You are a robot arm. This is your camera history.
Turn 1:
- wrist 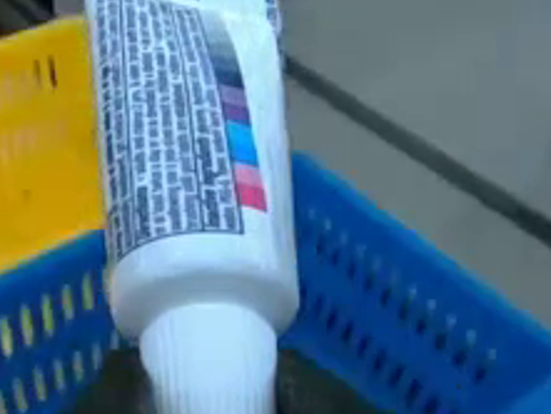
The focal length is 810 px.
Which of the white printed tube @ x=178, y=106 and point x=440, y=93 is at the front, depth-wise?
The white printed tube @ x=178, y=106
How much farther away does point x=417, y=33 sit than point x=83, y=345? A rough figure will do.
210 cm
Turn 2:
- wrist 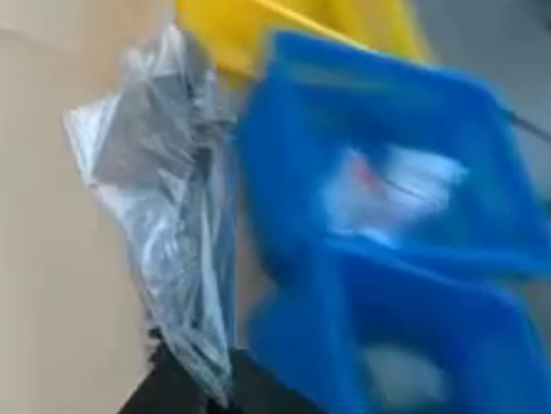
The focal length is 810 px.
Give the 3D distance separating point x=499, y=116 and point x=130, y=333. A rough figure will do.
26 cm
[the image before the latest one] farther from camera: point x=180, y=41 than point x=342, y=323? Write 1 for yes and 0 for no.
0
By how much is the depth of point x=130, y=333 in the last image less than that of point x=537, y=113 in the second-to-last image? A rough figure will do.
177 cm
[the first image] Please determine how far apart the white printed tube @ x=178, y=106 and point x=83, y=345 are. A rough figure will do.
15 cm
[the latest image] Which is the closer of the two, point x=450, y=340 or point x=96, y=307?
Point x=96, y=307
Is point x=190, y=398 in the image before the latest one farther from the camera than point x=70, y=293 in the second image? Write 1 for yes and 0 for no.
0
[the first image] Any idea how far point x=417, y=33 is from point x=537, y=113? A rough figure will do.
43 cm
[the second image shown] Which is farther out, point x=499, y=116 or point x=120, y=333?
Point x=499, y=116
